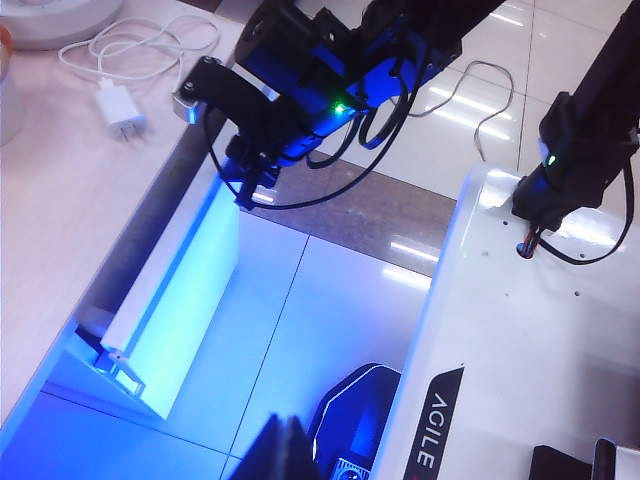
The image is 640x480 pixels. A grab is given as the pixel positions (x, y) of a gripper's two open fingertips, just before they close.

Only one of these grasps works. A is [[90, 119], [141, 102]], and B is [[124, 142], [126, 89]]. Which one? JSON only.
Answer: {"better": "A", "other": "blocked"}

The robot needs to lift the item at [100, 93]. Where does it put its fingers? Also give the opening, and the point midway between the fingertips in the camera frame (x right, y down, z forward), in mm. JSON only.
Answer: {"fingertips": [[90, 119], [142, 102]], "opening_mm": 56, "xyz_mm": [-226, -139, 487]}

